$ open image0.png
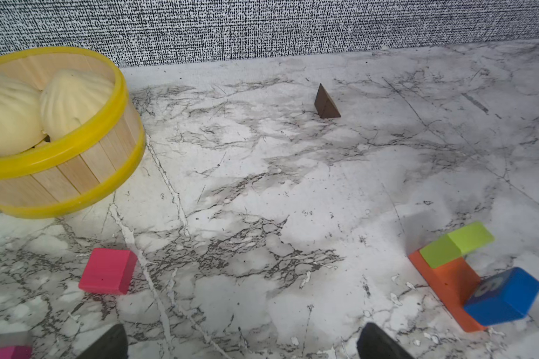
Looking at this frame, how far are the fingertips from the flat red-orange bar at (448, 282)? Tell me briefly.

Approximately 7 inches.

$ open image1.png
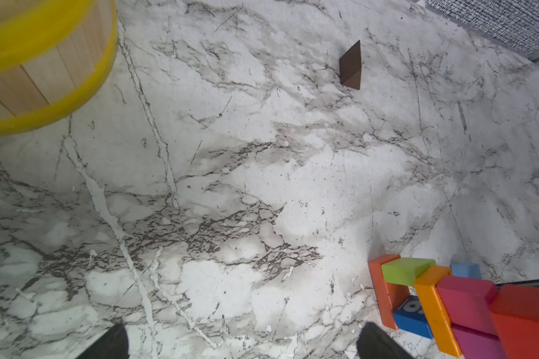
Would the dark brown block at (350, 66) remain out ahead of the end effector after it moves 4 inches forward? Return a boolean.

True

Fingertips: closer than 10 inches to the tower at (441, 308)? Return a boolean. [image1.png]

True

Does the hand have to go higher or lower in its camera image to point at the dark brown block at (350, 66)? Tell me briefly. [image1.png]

Up, in the camera frame.

